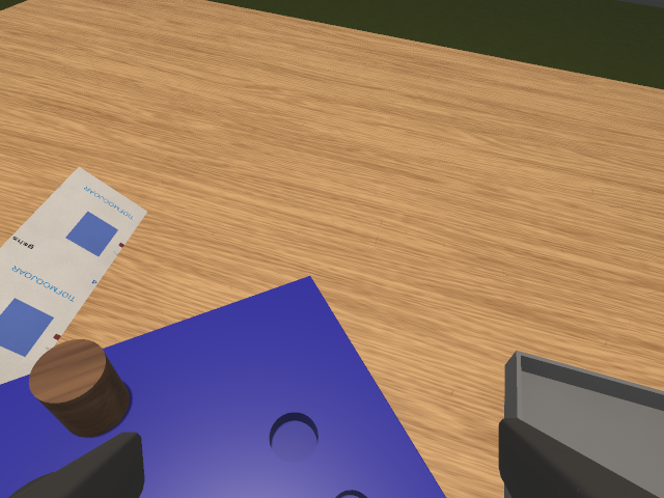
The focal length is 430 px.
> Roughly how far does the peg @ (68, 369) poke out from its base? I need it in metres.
0.034 m.
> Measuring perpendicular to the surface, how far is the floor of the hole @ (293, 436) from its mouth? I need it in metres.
0.010 m.
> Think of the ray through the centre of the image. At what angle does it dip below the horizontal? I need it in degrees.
47 degrees.
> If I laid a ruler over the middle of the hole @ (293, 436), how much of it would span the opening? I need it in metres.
0.021 m.
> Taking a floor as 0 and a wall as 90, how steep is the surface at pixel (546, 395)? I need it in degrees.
0 degrees.
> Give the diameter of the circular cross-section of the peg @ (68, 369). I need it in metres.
0.026 m.
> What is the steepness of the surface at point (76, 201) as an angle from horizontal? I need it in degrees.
38 degrees.
